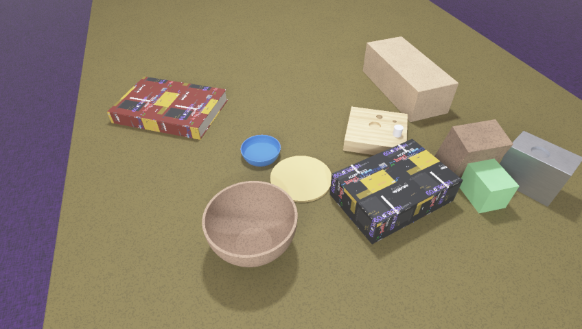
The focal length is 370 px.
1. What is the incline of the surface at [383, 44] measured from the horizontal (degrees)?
0°
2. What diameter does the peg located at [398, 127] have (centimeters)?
1.4 cm
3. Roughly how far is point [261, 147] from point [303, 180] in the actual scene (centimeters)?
10.2 cm
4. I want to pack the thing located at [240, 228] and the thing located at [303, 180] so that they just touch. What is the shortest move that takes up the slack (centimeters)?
4.2 cm
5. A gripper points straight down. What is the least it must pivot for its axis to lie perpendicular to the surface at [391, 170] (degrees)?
0°
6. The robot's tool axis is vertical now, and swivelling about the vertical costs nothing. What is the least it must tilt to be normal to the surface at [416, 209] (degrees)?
90°
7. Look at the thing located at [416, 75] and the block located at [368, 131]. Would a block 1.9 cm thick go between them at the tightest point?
no
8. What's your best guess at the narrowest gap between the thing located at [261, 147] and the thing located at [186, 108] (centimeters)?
8.1 cm
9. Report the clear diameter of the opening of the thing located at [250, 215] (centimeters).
10.7 cm
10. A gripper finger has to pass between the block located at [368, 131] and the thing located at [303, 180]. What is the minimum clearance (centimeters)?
4.8 cm
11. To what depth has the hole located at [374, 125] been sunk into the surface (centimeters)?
0.5 cm
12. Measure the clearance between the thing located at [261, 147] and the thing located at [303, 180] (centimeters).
0.7 cm
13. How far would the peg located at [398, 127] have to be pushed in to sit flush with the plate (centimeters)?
1.5 cm
